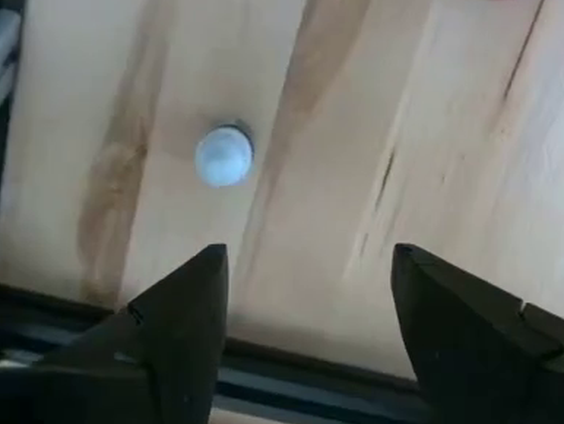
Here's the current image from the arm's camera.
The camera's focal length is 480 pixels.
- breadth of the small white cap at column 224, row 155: 2 cm
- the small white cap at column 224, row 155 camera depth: 15 cm
